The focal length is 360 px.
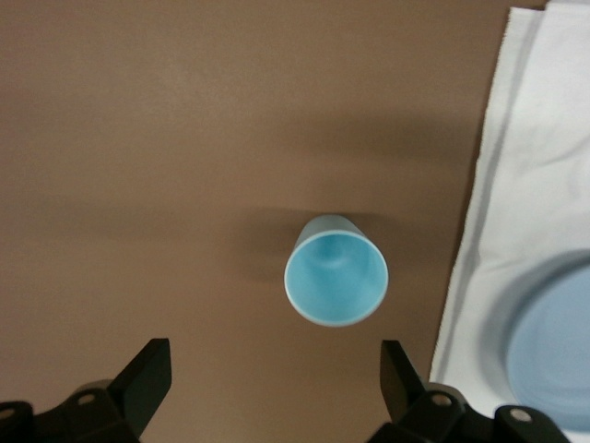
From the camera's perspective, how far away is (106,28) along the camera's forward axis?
29.0cm

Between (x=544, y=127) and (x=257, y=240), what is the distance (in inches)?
10.69

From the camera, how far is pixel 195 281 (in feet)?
1.165

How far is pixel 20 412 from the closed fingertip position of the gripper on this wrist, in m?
0.094

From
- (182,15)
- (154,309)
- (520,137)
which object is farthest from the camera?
(154,309)

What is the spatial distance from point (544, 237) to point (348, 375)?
23.7 cm

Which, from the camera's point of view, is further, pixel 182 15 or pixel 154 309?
pixel 154 309

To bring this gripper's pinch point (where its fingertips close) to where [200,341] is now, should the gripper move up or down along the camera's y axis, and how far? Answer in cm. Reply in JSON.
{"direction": "down", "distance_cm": 5.9}

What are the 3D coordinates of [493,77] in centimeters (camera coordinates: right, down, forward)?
(16.4, -12.4, 29.6)

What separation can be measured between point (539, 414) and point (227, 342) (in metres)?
0.321

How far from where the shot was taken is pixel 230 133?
0.313 m

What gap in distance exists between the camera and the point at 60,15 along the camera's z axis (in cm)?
28.7

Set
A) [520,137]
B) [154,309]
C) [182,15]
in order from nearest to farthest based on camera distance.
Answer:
[182,15]
[520,137]
[154,309]

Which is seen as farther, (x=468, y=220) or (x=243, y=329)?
(x=243, y=329)

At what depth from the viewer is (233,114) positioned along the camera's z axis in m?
0.308

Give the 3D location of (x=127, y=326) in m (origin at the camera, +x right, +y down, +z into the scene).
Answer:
(-0.178, 0.105, 0.370)

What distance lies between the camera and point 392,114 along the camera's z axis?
306 millimetres

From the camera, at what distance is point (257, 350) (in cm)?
37.7

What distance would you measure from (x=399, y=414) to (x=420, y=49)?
0.278 meters

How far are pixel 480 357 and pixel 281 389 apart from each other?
0.705ft

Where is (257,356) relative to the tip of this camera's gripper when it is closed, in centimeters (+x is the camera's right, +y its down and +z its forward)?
(-3.3, 7.7, 21.5)

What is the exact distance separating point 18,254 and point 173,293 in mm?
155

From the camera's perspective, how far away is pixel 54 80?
30.2 centimetres

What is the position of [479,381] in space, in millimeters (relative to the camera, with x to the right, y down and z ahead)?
(196, 168, 381)

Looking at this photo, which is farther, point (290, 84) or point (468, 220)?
point (468, 220)

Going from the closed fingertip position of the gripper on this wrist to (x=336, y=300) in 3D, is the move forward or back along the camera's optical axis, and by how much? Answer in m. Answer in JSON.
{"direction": "forward", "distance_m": 0.135}

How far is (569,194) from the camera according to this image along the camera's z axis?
1.049ft
